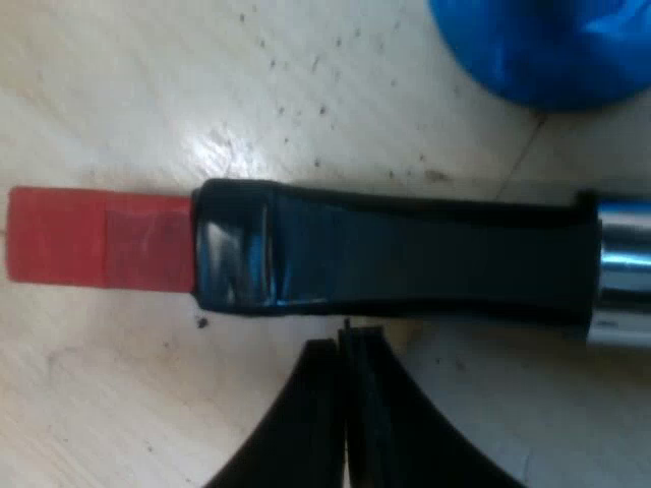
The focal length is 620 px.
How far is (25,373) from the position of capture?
16.8 cm

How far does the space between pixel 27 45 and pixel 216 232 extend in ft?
0.277

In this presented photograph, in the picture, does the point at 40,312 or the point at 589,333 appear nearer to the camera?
the point at 589,333

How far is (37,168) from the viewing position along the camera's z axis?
15.8 cm

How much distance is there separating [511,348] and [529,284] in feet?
0.098

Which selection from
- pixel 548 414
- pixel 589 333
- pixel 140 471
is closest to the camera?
pixel 589 333

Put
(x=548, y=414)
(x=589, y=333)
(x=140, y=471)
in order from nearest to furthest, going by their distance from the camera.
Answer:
1. (x=589, y=333)
2. (x=548, y=414)
3. (x=140, y=471)

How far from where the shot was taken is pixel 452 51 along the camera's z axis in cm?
11.5

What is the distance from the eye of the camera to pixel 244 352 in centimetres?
14.4

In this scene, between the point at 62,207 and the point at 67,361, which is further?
the point at 67,361

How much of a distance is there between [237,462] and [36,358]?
0.113 metres

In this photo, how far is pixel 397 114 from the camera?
0.408 ft

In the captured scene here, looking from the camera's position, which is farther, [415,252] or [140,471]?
[140,471]

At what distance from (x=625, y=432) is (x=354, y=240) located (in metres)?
0.064

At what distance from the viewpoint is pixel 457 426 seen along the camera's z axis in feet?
0.421

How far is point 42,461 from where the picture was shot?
0.170 metres

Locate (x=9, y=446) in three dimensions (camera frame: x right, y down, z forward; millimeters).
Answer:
(-90, 53, 174)

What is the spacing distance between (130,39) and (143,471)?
10.5 cm

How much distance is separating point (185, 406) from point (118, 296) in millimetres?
32

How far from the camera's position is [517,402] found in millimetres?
123

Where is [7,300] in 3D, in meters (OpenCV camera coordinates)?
(-0.087, 0.012, 0.167)

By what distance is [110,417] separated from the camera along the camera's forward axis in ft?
0.525

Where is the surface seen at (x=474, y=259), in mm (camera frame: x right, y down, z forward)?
(22, 1, 99)
